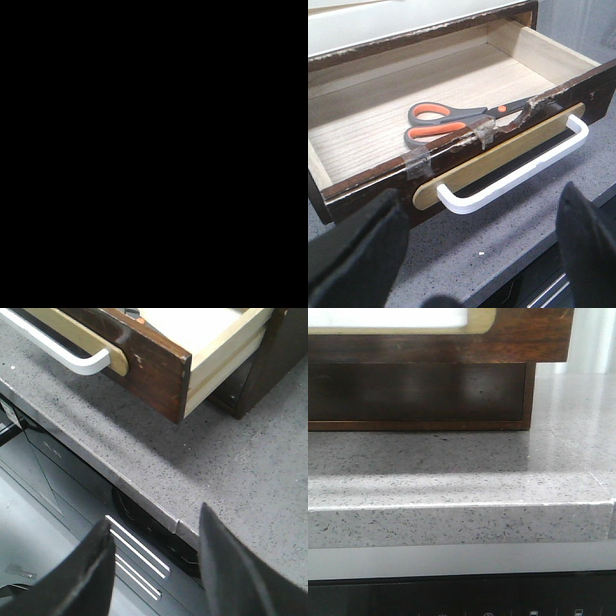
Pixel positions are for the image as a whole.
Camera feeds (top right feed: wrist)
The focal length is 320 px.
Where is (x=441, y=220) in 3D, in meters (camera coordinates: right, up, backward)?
(-0.025, -0.084, -0.415)

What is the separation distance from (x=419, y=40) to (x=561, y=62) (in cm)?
17.8

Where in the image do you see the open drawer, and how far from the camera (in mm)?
(359, 102), 394 mm

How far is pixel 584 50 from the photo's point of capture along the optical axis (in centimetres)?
74.1

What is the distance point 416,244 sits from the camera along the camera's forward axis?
1.288 ft

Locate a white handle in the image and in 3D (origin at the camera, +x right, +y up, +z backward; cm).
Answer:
(520, 170), at (4.9, -1.4, -26.8)

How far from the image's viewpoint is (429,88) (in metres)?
0.415

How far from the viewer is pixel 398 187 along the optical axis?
23.6cm

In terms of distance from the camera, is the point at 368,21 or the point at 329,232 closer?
the point at 329,232

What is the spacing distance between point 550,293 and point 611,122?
11.84 inches

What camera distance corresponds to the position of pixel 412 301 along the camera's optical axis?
0.345 metres

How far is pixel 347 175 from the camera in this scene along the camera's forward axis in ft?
1.018

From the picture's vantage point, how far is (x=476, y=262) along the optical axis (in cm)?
37.0

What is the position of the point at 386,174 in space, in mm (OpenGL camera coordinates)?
(-51, -14, -223)

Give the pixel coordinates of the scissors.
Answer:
(460, 120)

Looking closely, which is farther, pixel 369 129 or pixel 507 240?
pixel 507 240

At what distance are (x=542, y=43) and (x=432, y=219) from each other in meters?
0.268

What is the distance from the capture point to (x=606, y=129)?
1.723 ft

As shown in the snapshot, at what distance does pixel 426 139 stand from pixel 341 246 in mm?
265
